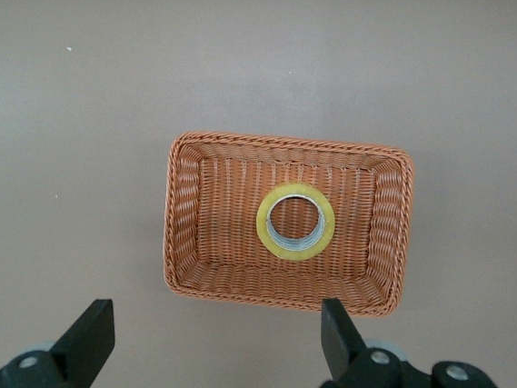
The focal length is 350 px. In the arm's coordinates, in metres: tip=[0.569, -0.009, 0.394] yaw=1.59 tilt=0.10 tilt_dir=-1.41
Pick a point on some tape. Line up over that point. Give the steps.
Tape: pixel (262, 224)
Going straight down, the gripper lands at: (259, 187)
Gap right in the picture ≈ 0.005 m
Gap up in the picture ≈ -0.046 m
Picture right, in the arm's axes = (cos(yaw), sin(yaw)) = (cos(1.59), sin(1.59)) = (-0.019, 1.000)
Picture up, in the arm's axes = (-sin(yaw), cos(yaw)) = (-1.000, -0.019)
Move = gap right × picture right + gap up × picture up = 0.005 × (-0.019, 1.000) + (-0.046) × (-1.000, -0.019) = (0.046, 0.006) m
Target = tip + move = (0.569, -0.009) + (0.046, 0.006) = (0.615, -0.003) m
Distance to move = √(0.046² + 0.006²) = 0.046 m
Lined up before the move (within 0.02 m)? 0.046 ≥ 0.02, so no
